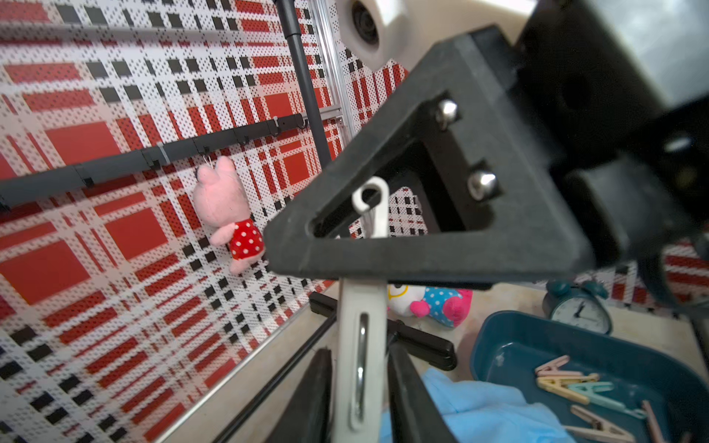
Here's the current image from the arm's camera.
### Can you tell me whether the spot at (310, 191) or the spot at (177, 25) is closer to the camera? Answer in a sentence.
Comparing the spot at (310, 191) and the spot at (177, 25), the smaller distance from the camera belongs to the spot at (310, 191).

### Which of the spot at (374, 137) and the spot at (64, 288) is at the front, depth-wise? Answer in a sentence.
In the depth comparison of the spot at (374, 137) and the spot at (64, 288), the closer one is the spot at (374, 137).

### Tell which is farther away: the spot at (287, 321) or the spot at (188, 345). Answer in a sentence.
Comparing the spot at (188, 345) and the spot at (287, 321), the more distant object is the spot at (287, 321).

### Taking depth into account, what's the distance between the spot at (374, 137) and the spot at (64, 288)? I need it in cm. Reply in plain English.
Straight-line distance, the spot at (374, 137) to the spot at (64, 288): 57.0 cm.

### How far is the spot at (310, 191) located from the spot at (177, 25)? I need it in cm. Answer in a sentence.
The distance separating the spot at (310, 191) and the spot at (177, 25) is roughly 59.1 cm.

### Along the viewing direction, how far away is the spot at (143, 276)? I need it in cm. Tell me briefly.
The spot at (143, 276) is at a depth of 45.9 cm.

